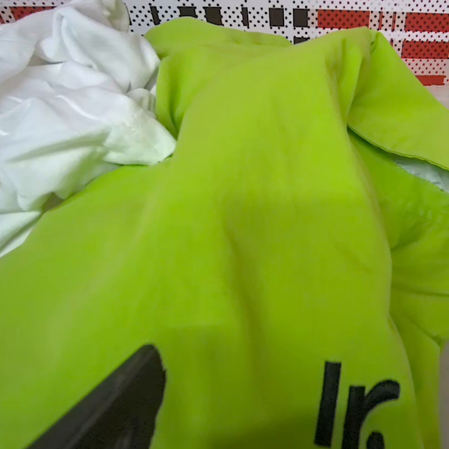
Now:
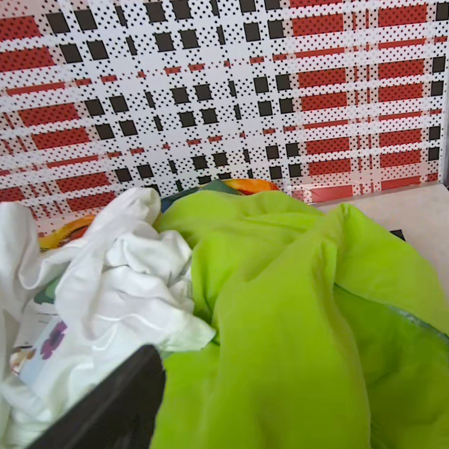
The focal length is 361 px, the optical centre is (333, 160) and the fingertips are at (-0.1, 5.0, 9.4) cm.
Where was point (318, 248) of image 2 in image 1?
[337, 43]
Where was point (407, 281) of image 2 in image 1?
[440, 137]
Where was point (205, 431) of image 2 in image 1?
[144, 233]
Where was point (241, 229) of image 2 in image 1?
[229, 48]
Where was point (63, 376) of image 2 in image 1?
out of view
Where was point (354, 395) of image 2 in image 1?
[369, 230]
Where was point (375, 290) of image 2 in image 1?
[398, 143]
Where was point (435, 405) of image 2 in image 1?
out of view
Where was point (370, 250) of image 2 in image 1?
[396, 96]
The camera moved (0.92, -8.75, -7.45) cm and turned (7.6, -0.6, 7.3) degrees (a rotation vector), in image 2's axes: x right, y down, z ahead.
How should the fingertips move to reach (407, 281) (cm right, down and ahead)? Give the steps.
Match in image 1: (440, 137)
Lens distortion: small, but non-square pixels can throw off triangulation
Depth by eye ≈ 30.7 cm
Right of the camera ≈ 6.3 cm
Down from the camera ≈ 9.6 cm
Offset = (right, down, depth) - fingertips = (6.3, 9.6, 30.7) - (-0.1, 5.0, 9.4) = (6.4, 4.6, 21.3) cm
Between the fingers? no
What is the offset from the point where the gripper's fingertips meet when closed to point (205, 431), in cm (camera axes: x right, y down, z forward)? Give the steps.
Match in image 1: (144, 233)
Lens distortion: small, but non-square pixels can throw off triangulation
Depth by eye ≈ 18.3 cm
Right of the camera ≈ -6.5 cm
Down from the camera ≈ 12.9 cm
Offset = (right, down, depth) - fingertips = (-6.5, 12.9, 18.3) - (-0.1, 5.0, 9.4) = (-6.4, 7.9, 8.9) cm
Between the fingers? no
